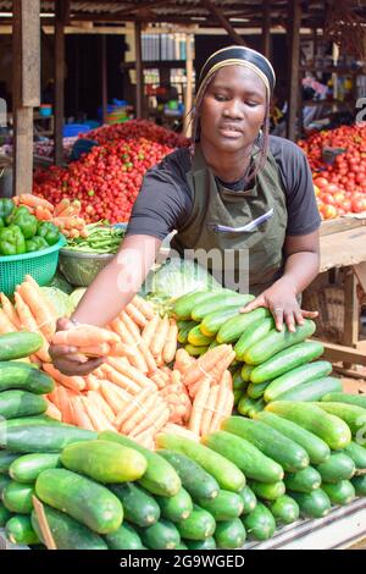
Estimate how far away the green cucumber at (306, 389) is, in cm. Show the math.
Opposite edges: (277, 400), (337, 378)
Real span ≈ 20.8 cm
Apparent span = sqrt((337 - 277)^2 + (400 - 378)^2) = 64 px
Focal length ≈ 790 px
Depth = focal length * real span / apparent span = 790 * 20.8 / 64 = 256.8 cm
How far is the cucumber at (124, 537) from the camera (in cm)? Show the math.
Opposite edges: (104, 537), (139, 537)
Real span ≈ 8.8 cm
Apparent span = 139 - 104 = 35 px
Depth = focal length * real span / apparent span = 790 * 8.8 / 35 = 198.6 cm
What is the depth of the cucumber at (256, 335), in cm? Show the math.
Opposite edges: (272, 317), (235, 355)
Real span ≈ 17.8 cm
Apparent span = sqrt((272 - 235)^2 + (355 - 317)^2) = 53 px
Depth = focal length * real span / apparent span = 790 * 17.8 / 53 = 265.3 cm
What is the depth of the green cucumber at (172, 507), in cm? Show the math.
Opposite edges: (161, 512), (192, 500)
Real span ≈ 8.4 cm
Apparent span = sqrt((192 - 161)^2 + (512 - 500)^2) = 33 px
Depth = focal length * real span / apparent span = 790 * 8.4 / 33 = 201.1 cm
